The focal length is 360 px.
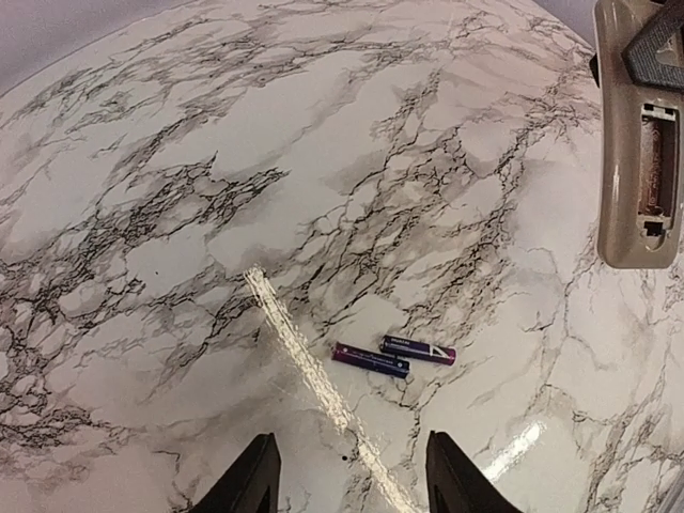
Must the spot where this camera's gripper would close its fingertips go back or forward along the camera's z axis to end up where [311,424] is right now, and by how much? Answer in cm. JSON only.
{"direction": "forward", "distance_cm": 8.8}

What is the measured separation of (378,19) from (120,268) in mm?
365

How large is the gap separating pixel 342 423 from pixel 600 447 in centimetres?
18.2

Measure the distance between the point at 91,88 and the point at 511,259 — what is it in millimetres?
411

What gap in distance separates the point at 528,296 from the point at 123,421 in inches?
10.57

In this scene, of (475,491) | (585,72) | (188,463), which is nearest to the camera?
(475,491)

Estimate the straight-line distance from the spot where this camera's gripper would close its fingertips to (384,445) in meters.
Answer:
0.100

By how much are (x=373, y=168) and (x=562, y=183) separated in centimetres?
17.1

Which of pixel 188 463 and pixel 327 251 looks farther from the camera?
pixel 327 251

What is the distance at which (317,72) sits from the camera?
293 mm

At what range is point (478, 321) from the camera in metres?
0.215

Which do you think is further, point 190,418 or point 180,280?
point 180,280

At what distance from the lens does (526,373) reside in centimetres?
20.4

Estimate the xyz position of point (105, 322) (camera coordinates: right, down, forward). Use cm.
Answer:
(-15.1, 3.6, 18.8)

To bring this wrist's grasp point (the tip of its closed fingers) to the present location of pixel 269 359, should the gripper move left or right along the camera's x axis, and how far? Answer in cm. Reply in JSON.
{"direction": "left", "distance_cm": 4.5}

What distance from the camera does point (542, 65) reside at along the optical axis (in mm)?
355

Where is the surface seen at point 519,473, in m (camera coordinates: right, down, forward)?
(0.104, 0.128, 0.177)

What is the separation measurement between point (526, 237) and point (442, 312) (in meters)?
0.093

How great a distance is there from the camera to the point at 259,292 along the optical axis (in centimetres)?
20.8

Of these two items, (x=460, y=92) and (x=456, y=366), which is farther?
(x=460, y=92)

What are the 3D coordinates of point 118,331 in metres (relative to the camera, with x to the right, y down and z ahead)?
(-0.141, 0.041, 0.187)

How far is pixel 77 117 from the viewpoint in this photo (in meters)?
0.252

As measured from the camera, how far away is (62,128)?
0.245 m

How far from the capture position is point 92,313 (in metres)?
0.189

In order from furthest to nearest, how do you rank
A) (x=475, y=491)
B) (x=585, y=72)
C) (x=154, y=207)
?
(x=585, y=72), (x=154, y=207), (x=475, y=491)

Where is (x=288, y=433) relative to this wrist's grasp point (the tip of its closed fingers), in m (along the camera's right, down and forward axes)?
(-0.034, 0.038, 0.085)

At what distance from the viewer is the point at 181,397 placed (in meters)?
0.178
